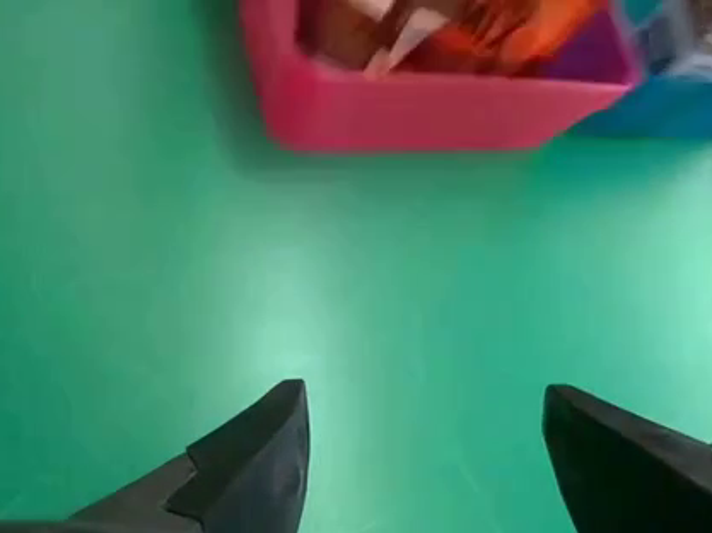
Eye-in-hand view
How far must the end effector move forward until its tips are level with the pink tray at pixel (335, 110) (inches)? A rough figure will do.

approximately 6 inches

Per the end effector's camera, does it need to go up or down to point at the pink tray?

up

left or right to line up w/ the pink tray?

left

